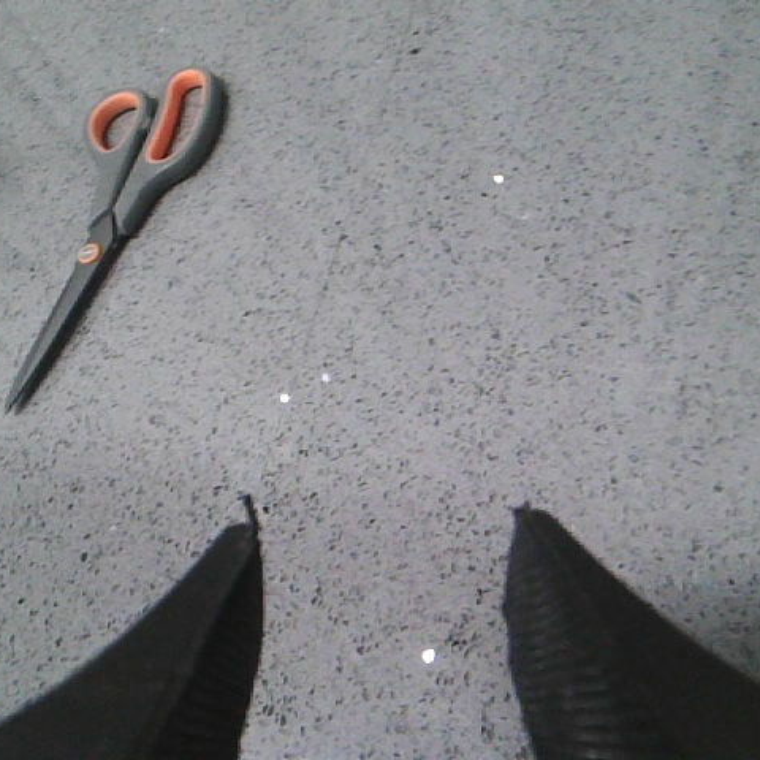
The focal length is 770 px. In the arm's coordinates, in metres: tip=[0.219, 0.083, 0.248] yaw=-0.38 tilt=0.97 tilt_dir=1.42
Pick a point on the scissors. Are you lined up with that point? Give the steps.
Scissors: pixel (138, 167)
Spot straight below the gripper: (545, 709)
Offset right in the image ≈ -0.160 m
Offset up in the image ≈ 0.255 m
Image right, in the arm's axes = (cos(yaw), sin(yaw)) = (cos(-0.38), sin(-0.38)) = (0.929, -0.371)
Image up, in the arm's axes = (-sin(yaw), cos(yaw)) = (0.371, 0.929)
Move = offset right × image right + offset up × image up = -0.160 × (0.929, -0.371) + 0.255 × (0.371, 0.929) = (-0.054, 0.296) m
Target = tip + move = (0.219, 0.083) + (-0.054, 0.296) = (0.165, 0.379) m
Distance to move = √((-0.054)² + 0.296²) = 0.301 m
Lined up (within 0.02 m)? 0.301 ≥ 0.02, so no
